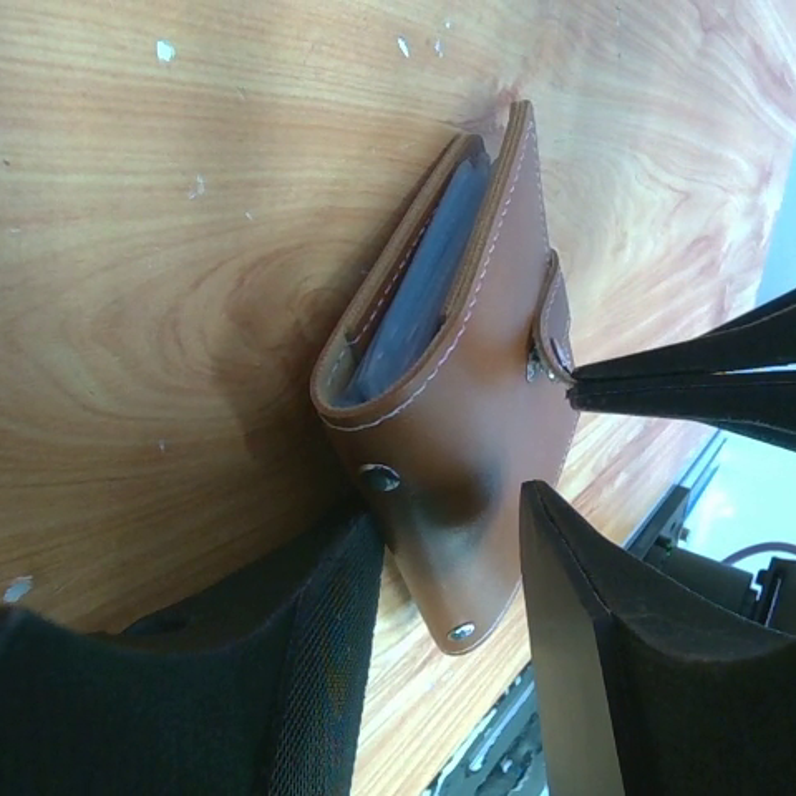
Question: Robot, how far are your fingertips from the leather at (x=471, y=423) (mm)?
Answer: I estimate 28 mm.

